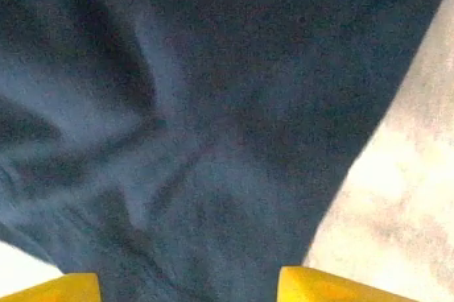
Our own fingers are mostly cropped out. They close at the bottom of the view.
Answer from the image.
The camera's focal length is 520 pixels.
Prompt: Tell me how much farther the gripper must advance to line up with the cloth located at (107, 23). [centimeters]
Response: 5.5

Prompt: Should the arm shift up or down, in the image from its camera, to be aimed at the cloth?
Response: up

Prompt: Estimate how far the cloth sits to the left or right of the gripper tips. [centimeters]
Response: 2.0 to the left

